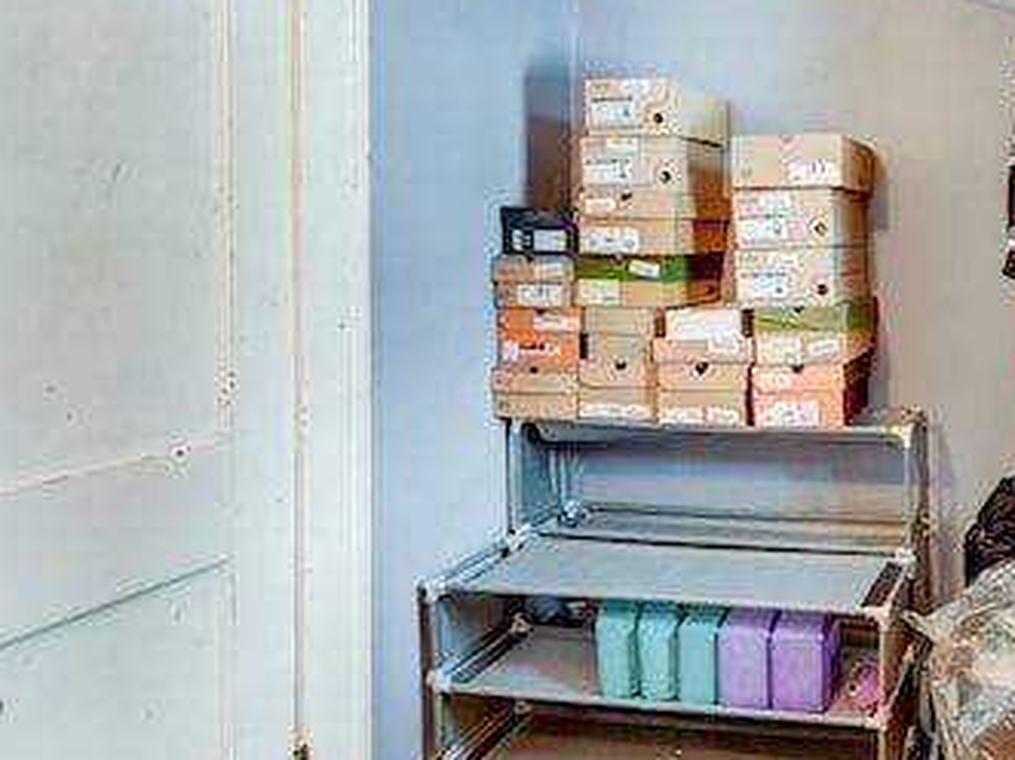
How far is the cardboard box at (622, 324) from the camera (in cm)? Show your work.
Edges: (582, 319), (661, 322)
Real span ~ 15.3 cm
Apparent span = sqrt((661 - 582)**2 + (322 - 319)**2) = 79 px
Focal length ~ 1370 px
Depth = focal length * real span / apparent span = 1370 * 15.3 / 79 = 265.3 cm
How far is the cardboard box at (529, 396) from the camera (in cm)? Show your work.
Edges: (490, 392), (578, 395)
Real span ~ 17.6 cm
Apparent span = sqrt((578 - 490)**2 + (395 - 392)**2) = 88 px
Depth = focal length * real span / apparent span = 1370 * 17.6 / 88 = 274.0 cm
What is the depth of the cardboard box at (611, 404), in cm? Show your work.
Edges: (578, 403), (654, 405)
Real span ~ 14.8 cm
Apparent span = sqrt((654 - 578)**2 + (405 - 403)**2) = 76 px
Depth = focal length * real span / apparent span = 1370 * 14.8 / 76 = 266.8 cm
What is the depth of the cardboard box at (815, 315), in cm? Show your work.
Edges: (752, 325), (876, 312)
Real span ~ 23.5 cm
Apparent span = sqrt((876 - 752)**2 + (325 - 312)**2) = 125 px
Depth = focal length * real span / apparent span = 1370 * 23.5 / 125 = 257.6 cm
